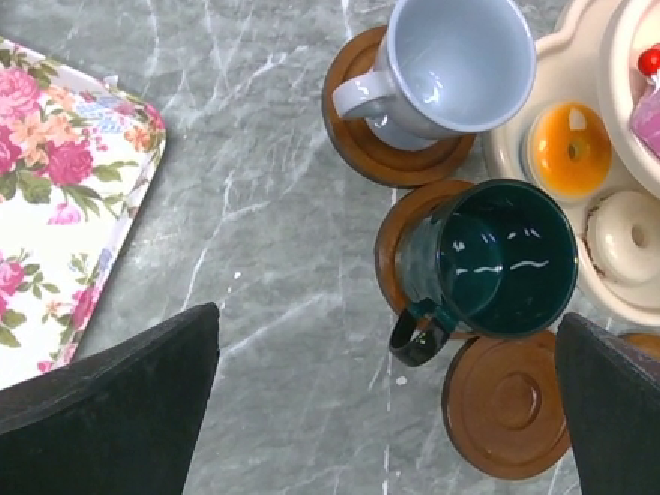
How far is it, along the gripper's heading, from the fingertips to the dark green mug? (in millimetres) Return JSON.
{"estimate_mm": 170}

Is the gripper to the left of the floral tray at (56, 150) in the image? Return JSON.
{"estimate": false}

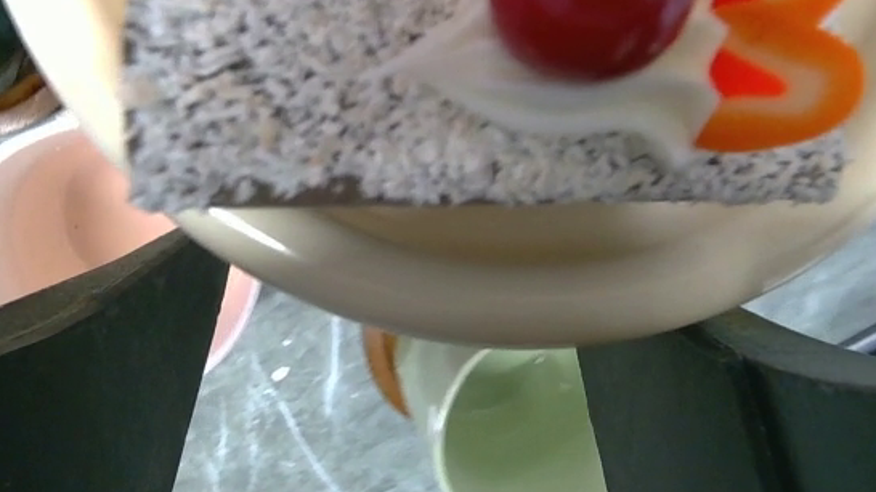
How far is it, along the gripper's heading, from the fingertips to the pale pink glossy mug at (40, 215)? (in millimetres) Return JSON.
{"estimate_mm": 28}

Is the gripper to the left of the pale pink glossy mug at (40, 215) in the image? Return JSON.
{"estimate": false}

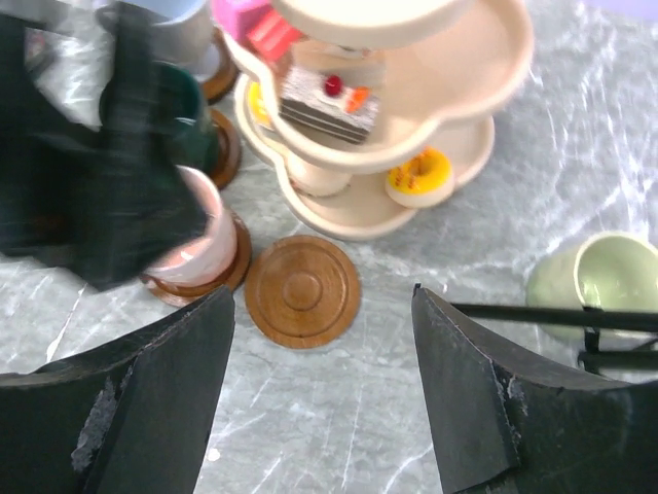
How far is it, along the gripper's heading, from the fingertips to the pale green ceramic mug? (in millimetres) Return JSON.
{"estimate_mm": 149}

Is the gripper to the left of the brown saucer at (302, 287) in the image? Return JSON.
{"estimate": false}

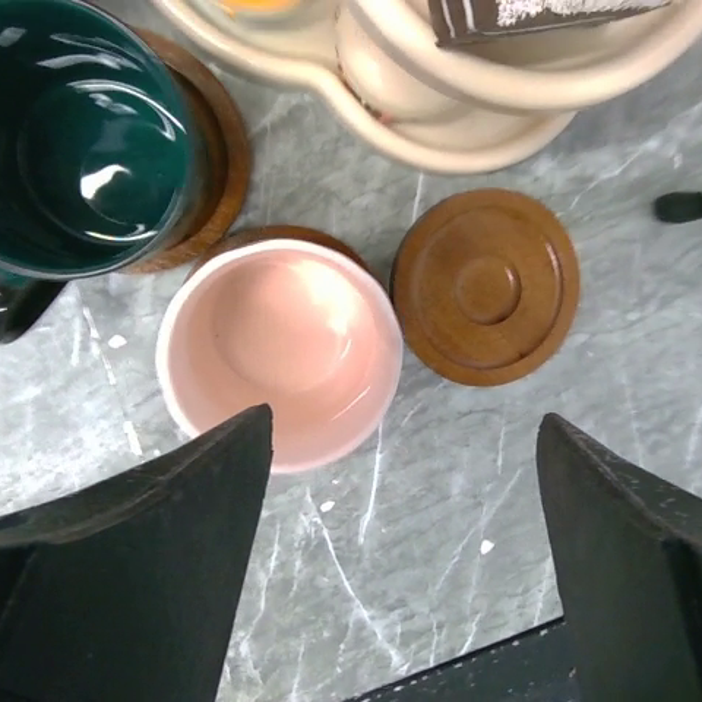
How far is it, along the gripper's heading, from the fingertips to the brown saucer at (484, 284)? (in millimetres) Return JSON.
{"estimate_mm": 153}

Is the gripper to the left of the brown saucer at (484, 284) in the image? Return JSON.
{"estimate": true}

